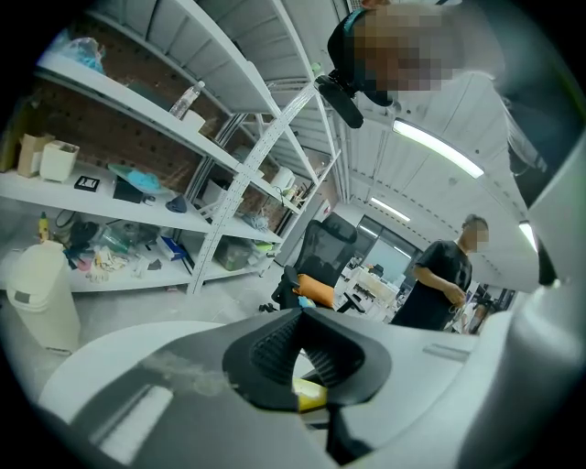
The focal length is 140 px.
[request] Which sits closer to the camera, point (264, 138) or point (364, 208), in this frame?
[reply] point (264, 138)
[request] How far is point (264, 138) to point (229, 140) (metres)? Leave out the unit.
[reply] 0.60
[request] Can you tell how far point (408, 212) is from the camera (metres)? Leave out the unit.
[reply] 3.10
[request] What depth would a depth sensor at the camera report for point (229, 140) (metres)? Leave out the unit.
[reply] 1.04
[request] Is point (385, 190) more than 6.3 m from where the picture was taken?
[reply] no
